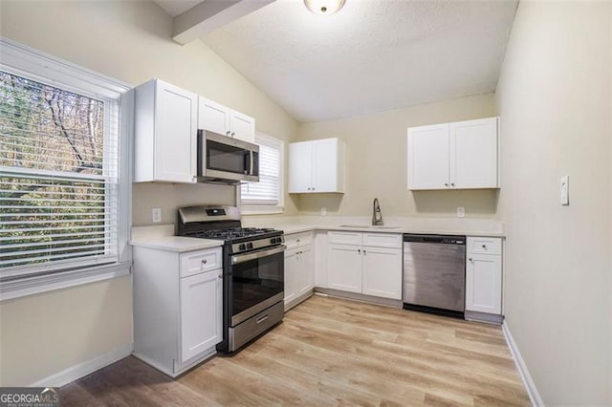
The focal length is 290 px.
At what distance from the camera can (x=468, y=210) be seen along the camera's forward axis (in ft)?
11.4

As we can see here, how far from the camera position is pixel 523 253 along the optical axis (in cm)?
207

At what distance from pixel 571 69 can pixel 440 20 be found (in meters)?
1.50

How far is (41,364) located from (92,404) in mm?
445

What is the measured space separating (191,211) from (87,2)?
5.60ft

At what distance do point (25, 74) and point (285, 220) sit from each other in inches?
118

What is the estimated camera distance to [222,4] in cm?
224

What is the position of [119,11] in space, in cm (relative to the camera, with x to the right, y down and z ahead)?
(-144, -147, 220)

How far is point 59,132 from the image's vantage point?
6.36 feet

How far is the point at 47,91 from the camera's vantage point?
1.88m

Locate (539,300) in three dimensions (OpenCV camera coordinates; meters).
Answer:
(1.37, 0.57, 1.68)

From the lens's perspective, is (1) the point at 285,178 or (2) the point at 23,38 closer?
(2) the point at 23,38

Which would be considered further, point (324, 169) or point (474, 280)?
point (324, 169)

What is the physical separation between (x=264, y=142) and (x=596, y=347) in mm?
3505

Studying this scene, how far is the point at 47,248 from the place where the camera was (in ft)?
6.09

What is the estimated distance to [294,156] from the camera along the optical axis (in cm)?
425

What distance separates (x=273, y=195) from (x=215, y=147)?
1.53m

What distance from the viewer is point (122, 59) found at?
7.32 feet

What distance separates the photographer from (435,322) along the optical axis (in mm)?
2891

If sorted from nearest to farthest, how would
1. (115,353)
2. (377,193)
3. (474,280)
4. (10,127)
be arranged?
(10,127), (115,353), (474,280), (377,193)

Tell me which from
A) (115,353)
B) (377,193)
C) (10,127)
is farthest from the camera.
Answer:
(377,193)

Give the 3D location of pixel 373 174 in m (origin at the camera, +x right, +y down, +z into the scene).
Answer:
(0.95, -0.41, 4.05)

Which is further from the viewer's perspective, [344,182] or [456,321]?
[344,182]
